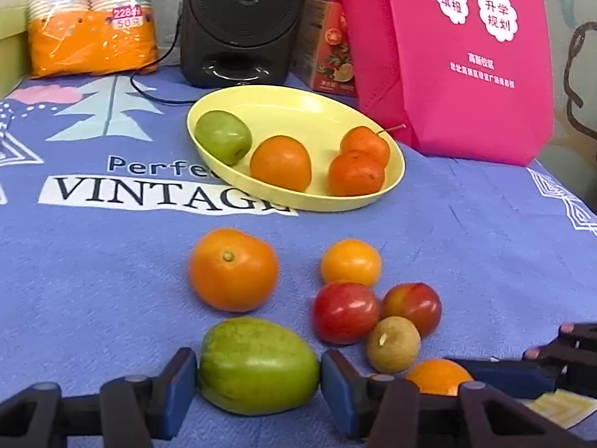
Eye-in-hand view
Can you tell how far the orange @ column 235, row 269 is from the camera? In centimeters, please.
18.5 centimeters
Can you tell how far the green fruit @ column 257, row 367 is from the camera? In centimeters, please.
13.6 centimeters
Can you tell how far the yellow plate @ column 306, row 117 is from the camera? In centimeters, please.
39.5 centimeters
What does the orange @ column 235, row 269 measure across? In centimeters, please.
4.2 centimeters
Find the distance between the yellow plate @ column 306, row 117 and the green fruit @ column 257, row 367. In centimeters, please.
31.6 centimeters
